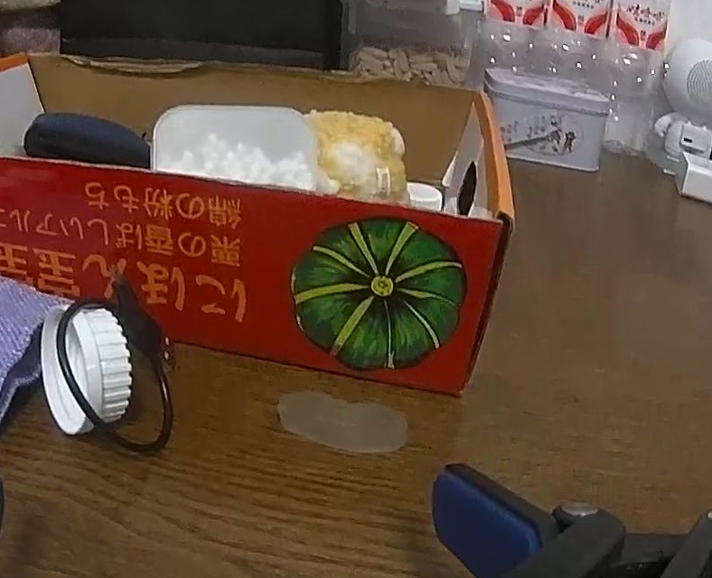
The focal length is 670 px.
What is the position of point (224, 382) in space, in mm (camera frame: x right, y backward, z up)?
(-47, -239, -34)

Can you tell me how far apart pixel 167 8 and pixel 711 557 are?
0.594m

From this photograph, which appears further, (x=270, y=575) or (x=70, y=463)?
(x=70, y=463)

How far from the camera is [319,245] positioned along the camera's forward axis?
226mm

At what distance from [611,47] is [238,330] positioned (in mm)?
504

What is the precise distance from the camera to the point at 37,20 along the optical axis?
22.48 inches

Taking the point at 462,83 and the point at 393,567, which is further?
the point at 462,83

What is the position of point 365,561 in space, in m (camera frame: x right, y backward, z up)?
(0.005, -0.178, -0.075)

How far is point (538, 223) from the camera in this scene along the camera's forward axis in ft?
1.391

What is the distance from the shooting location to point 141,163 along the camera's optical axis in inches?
12.54

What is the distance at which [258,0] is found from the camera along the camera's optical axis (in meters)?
0.539

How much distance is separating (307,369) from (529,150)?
37.1 cm

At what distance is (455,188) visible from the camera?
1.282 feet

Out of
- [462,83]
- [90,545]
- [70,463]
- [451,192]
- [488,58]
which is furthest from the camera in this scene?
[488,58]

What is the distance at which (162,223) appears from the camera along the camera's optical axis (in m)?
0.230

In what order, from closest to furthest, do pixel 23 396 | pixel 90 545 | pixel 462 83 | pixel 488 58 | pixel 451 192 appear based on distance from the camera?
pixel 90 545 → pixel 23 396 → pixel 451 192 → pixel 462 83 → pixel 488 58

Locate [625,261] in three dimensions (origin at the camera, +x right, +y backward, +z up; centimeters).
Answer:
(16.7, -39.1, 1.7)

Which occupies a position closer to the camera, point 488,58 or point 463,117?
point 463,117

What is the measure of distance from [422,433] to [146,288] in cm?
11.5

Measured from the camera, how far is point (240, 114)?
0.867 feet

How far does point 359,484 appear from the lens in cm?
20.4

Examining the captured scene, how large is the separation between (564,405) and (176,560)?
158mm

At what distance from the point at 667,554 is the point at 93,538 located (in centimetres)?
14.8
